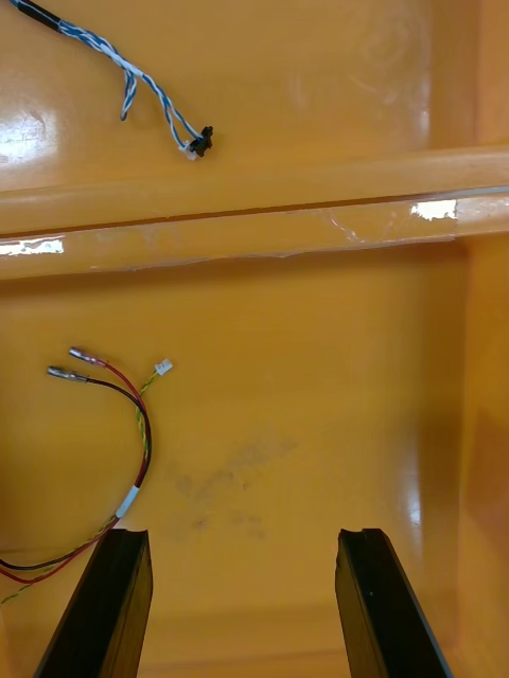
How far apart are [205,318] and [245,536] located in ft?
0.460

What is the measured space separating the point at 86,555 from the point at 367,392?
0.201 metres

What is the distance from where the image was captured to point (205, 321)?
8.99 inches

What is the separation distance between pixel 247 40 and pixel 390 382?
19.1 cm

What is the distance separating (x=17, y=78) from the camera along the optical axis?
19.9cm

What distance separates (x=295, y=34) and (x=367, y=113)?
51 millimetres

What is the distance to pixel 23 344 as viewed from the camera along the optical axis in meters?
0.229

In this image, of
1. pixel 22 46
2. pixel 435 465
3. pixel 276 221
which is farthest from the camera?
pixel 435 465

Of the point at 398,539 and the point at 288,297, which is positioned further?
the point at 398,539

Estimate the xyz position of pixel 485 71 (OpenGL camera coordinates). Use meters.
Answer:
(0.117, 0.131, -0.202)

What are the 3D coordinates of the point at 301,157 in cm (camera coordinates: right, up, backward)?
(2.8, 9.2, -21.0)

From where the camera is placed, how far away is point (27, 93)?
201 mm

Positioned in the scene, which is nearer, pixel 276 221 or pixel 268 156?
pixel 276 221

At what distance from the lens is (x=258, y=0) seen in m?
0.194

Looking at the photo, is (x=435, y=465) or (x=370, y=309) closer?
(x=370, y=309)

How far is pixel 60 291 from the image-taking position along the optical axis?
0.730 feet

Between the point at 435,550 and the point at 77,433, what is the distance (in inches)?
9.23

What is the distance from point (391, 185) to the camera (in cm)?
15.4

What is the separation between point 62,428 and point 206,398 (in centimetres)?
8.5

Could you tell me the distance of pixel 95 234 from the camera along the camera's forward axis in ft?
0.511

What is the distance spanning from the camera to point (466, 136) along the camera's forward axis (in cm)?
21.1

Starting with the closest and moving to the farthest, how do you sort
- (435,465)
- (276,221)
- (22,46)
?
(276,221) < (22,46) < (435,465)

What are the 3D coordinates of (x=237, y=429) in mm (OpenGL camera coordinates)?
(-5, -53, -243)
